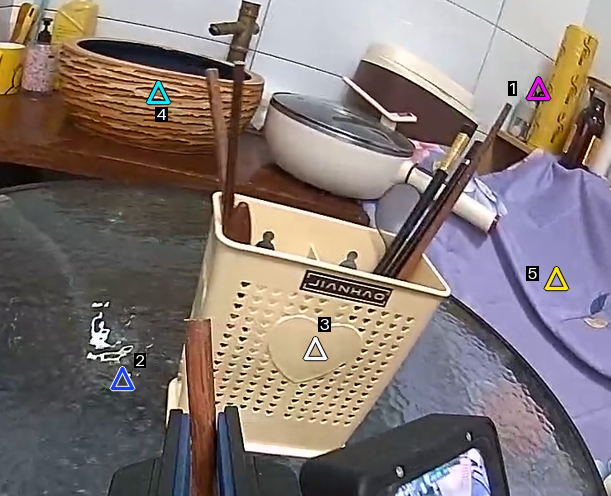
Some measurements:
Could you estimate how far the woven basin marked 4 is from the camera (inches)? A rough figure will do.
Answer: roughly 29 inches
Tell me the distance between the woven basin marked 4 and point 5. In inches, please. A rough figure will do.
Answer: roughly 31 inches
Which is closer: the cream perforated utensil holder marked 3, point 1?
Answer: the cream perforated utensil holder marked 3
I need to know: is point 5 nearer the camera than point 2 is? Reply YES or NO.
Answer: NO
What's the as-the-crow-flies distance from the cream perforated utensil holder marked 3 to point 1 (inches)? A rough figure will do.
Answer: roughly 54 inches
